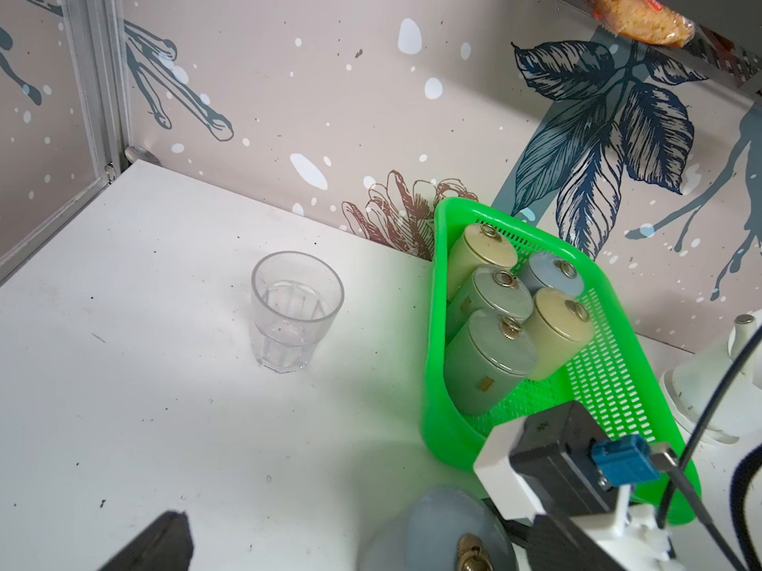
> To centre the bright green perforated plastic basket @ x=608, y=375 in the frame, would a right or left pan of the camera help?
Right.
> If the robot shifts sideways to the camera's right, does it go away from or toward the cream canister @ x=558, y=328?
Toward.
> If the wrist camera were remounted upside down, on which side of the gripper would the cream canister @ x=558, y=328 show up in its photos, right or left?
Left.
